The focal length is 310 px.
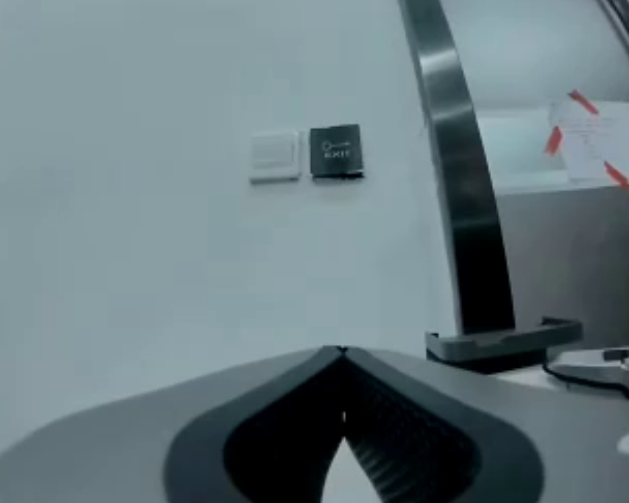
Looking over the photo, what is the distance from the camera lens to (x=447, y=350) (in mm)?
308

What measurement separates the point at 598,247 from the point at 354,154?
616 mm

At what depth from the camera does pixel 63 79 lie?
63.3 centimetres

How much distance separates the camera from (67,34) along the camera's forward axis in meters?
0.669

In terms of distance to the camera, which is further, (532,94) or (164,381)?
(532,94)

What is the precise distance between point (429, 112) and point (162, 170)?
18.97 inches

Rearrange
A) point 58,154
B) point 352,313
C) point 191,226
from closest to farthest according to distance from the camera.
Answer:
point 352,313, point 191,226, point 58,154

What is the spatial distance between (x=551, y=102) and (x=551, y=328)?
2.177ft

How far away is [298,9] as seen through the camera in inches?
21.26

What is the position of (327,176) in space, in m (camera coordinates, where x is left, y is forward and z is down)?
(-0.021, 0.487, -0.119)

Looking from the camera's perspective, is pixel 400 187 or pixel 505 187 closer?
pixel 400 187

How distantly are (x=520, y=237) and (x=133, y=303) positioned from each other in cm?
77.1

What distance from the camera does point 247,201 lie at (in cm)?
50.6

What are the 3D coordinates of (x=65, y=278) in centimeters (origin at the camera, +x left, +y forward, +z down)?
(49.6, 54.7, 7.1)

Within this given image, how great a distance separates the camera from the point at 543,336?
295 mm

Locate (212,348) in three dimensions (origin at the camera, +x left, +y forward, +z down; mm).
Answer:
(161, 487, 156)

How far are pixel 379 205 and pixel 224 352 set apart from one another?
0.333m

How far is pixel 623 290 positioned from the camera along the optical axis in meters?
0.540

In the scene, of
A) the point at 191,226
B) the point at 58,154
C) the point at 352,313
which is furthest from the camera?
the point at 58,154

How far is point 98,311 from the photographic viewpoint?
52.7 centimetres

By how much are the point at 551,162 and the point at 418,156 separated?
1.357 ft

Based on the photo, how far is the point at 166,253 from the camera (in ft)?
1.699
